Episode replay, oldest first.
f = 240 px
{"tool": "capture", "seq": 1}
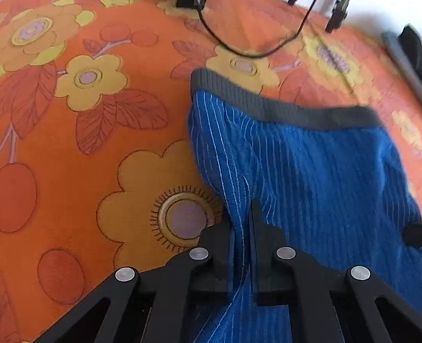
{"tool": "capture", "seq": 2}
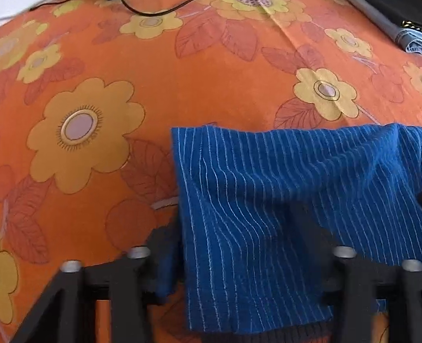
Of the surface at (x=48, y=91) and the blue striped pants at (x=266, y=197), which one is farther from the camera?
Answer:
The surface at (x=48, y=91)
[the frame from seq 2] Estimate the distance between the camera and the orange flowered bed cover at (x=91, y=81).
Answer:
181 millimeters
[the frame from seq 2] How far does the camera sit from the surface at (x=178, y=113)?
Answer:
164 millimeters
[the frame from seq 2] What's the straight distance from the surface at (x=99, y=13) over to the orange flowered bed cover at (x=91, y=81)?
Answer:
159 millimeters
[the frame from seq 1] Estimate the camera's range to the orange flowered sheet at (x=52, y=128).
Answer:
147 millimeters
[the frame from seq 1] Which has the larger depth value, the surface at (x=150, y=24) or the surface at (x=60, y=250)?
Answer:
The surface at (x=150, y=24)
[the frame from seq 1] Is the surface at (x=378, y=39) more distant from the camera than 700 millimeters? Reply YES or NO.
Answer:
NO
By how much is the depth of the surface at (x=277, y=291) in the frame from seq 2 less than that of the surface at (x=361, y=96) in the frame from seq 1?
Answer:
148 millimeters
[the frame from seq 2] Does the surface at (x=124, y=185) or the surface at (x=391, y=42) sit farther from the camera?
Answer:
The surface at (x=391, y=42)
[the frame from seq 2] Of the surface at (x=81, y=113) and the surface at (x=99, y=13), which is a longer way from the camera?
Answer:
The surface at (x=99, y=13)
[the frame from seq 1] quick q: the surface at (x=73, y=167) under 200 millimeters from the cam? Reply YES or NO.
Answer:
YES
